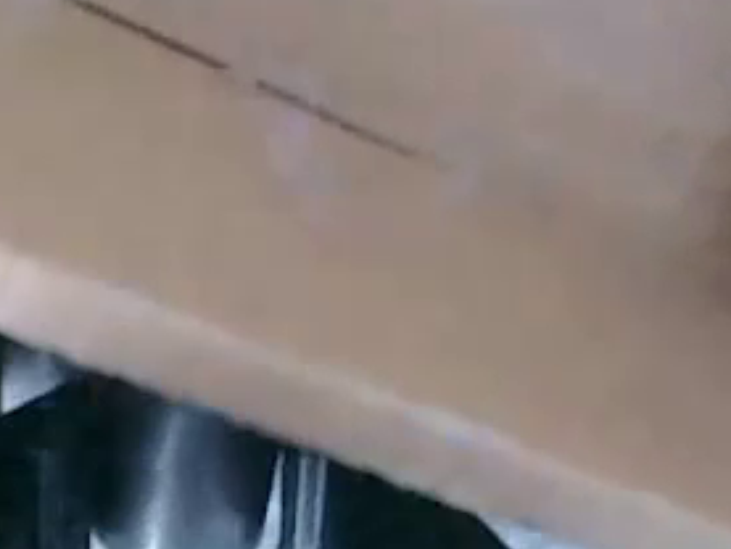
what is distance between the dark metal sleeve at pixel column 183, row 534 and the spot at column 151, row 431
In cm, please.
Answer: 1.2 cm
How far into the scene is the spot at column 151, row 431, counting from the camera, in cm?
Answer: 11.1 cm
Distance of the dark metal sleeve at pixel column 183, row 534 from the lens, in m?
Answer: 0.115 m
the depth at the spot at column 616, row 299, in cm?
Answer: 10.5 cm
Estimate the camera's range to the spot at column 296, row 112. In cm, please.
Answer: 10.7 cm
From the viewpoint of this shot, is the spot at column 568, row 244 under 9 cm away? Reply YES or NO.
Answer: NO
